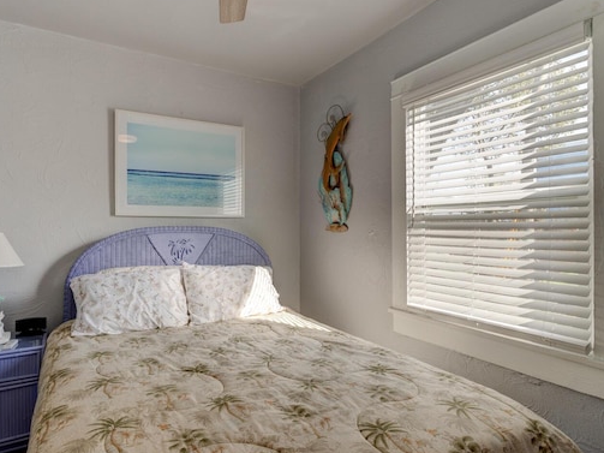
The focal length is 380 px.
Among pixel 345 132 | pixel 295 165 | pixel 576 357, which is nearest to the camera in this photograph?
pixel 576 357

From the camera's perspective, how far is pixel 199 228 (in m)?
2.88

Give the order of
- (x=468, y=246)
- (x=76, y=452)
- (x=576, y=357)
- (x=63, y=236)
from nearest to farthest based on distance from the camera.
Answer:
1. (x=76, y=452)
2. (x=576, y=357)
3. (x=468, y=246)
4. (x=63, y=236)

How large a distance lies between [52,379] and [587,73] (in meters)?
2.43

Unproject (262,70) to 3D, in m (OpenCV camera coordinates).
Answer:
(-0.33, -1.26, 3.09)

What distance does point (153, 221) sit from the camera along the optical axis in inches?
109

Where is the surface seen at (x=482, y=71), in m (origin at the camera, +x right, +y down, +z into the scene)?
(0.87, -0.76, 1.96)

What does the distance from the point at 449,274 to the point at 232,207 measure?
67.0 inches

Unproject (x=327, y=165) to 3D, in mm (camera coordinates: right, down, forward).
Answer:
(188, -473, 2993)

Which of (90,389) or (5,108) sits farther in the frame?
(5,108)

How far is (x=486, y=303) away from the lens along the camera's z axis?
1.95 meters

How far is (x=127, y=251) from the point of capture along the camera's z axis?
2.59 meters

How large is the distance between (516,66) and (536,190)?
574 mm

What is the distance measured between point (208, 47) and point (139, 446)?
99.7 inches

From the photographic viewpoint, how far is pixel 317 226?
3210 mm

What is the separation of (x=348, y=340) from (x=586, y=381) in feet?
3.22

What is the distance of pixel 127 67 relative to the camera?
2.67 meters

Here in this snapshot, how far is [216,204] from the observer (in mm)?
2994

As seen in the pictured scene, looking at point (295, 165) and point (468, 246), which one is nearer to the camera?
point (468, 246)

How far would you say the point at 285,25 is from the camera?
2.45 m

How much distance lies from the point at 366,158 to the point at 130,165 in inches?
66.0

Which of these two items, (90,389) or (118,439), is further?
(90,389)

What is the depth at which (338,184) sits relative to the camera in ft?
9.56
